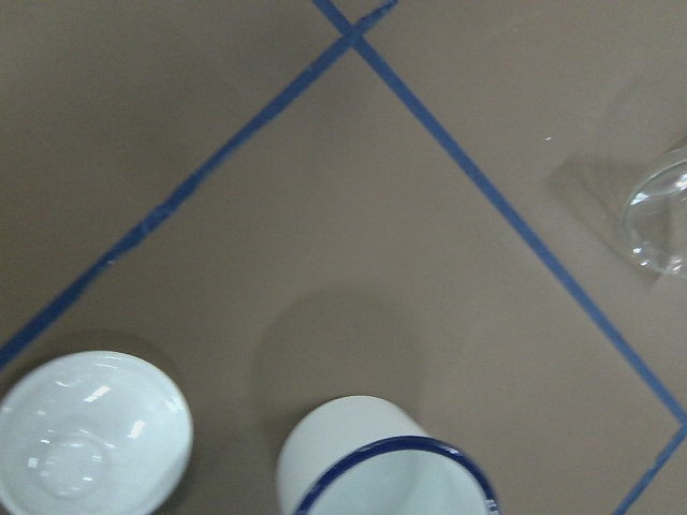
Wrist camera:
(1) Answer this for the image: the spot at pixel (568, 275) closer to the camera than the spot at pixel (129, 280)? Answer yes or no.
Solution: no
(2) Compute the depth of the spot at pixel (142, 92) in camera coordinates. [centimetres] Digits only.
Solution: 30.0
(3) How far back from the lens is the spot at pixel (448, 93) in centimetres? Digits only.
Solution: 34.4
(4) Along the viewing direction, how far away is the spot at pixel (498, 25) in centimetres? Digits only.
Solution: 35.3
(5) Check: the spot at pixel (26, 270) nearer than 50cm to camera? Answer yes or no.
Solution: yes
